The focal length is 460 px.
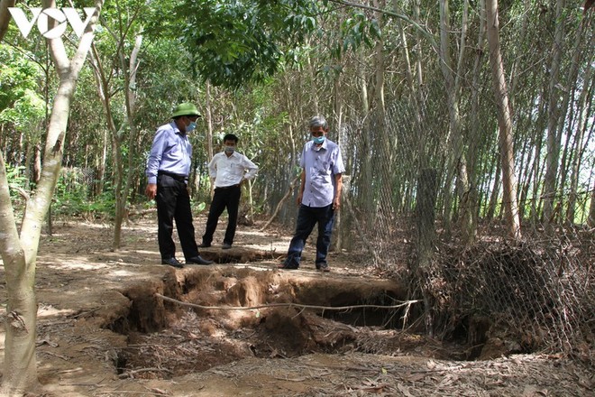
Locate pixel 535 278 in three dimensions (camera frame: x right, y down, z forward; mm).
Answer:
(1653, 555, 3230)

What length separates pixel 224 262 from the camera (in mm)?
6262

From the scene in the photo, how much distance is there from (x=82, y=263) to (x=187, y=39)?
281cm

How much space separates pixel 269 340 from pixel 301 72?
834cm

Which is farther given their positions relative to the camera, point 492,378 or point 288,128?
point 288,128

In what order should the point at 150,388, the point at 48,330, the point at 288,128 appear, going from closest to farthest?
the point at 150,388
the point at 48,330
the point at 288,128

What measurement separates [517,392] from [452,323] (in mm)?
1561

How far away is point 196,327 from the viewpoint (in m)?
4.33

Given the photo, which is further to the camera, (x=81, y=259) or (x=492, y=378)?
(x=81, y=259)

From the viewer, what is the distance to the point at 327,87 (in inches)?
508

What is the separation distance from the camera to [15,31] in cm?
1088

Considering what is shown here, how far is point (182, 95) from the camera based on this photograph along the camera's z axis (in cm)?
1328

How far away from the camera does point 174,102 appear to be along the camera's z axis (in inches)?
571

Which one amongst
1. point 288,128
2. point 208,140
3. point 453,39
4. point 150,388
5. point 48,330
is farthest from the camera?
point 288,128

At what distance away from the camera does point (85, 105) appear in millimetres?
18062

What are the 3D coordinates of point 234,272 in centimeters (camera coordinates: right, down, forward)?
(-67, 79, 498)

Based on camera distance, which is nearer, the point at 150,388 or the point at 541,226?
the point at 150,388

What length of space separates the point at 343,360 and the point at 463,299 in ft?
4.90

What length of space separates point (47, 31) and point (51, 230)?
689 cm

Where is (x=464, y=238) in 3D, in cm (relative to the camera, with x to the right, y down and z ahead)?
(139, 33, 385)

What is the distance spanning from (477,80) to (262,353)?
2.92 meters

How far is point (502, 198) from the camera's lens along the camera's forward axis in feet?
11.5

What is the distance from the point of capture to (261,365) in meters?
2.79
